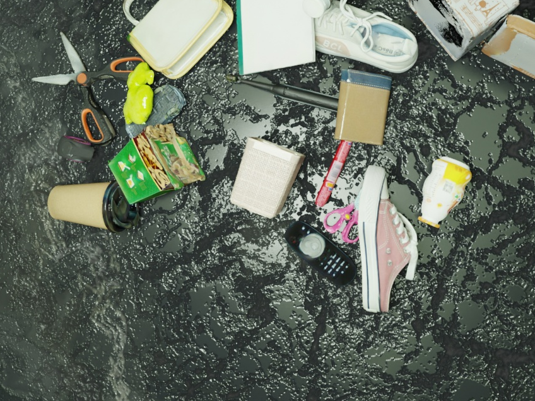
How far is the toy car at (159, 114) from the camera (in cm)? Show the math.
Edge pixels: (174, 86), (131, 138)
True size across the view ≈ 11.6 cm
Apparent size = sqrt((174 - 131)^2 + (138 - 86)^2) = 67 px
Focal length ≈ 580 px
Distance = focal length * true size / apparent size = 580 * 11.6 / 67 = 100.4 cm
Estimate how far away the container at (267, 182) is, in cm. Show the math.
Edge pixels: (276, 143), (251, 212)
True size across the view ≈ 12.0 cm
Apparent size = sqrt((276 - 251)^2 + (212 - 143)^2) = 73 px
Distance = focal length * true size / apparent size = 580 * 12.0 / 73 = 95.3 cm
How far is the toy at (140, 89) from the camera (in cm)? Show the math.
Edge pixels: (141, 62), (136, 124)
True size across the view ≈ 10.5 cm
Apparent size = sqrt((141 - 136)^2 + (124 - 62)^2) = 62 px
Distance = focal length * true size / apparent size = 580 * 10.5 / 62 = 98.2 cm
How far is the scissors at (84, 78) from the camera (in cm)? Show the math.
Edge pixels: (128, 56), (96, 145)
True size across the view ≈ 16.7 cm
Apparent size = sqrt((128 - 96)^2 + (145 - 56)^2) = 95 px
Distance = focal length * true size / apparent size = 580 * 16.7 / 95 = 102.0 cm
